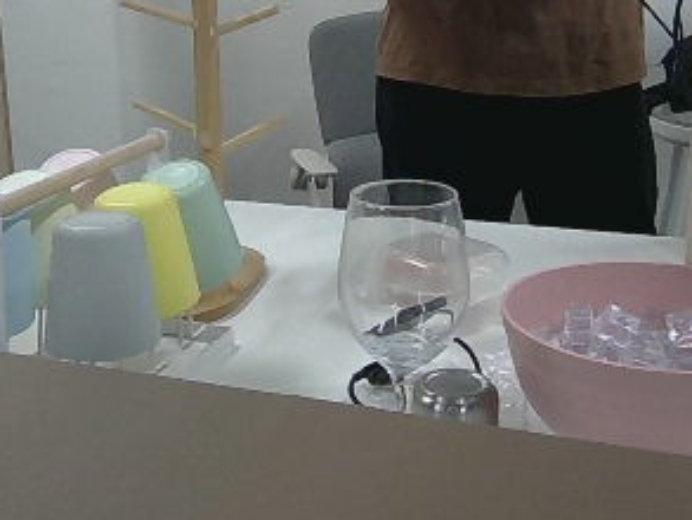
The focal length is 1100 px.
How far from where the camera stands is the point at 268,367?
0.877 m

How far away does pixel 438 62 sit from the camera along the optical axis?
149.8 centimetres

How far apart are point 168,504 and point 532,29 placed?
1.097m

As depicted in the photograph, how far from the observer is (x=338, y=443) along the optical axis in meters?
0.538

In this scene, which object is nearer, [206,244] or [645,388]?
[645,388]

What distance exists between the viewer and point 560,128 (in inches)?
59.51

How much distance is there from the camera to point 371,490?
1.635 feet

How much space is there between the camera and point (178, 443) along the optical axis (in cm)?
54.0

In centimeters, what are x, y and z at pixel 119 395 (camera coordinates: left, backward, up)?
(12.1, -59.0, -7.2)

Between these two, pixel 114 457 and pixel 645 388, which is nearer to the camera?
pixel 114 457

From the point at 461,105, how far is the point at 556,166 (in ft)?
0.520

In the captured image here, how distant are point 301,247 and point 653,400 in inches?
23.23

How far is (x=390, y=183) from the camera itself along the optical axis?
0.651 metres

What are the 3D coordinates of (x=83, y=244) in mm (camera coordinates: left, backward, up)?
(163, -682, 10)

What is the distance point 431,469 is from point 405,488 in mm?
21

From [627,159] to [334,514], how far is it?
1.162 m

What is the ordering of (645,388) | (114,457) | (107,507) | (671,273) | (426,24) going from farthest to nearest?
1. (426,24)
2. (671,273)
3. (645,388)
4. (114,457)
5. (107,507)

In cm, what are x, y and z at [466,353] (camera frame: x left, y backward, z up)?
(-9.1, -84.9, -7.0)

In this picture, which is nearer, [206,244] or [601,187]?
[206,244]

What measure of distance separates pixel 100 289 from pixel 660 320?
1.270 feet

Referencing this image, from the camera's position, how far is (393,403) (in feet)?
2.621

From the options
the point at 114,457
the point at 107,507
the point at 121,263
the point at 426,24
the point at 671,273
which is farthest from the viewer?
the point at 426,24

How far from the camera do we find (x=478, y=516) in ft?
1.565
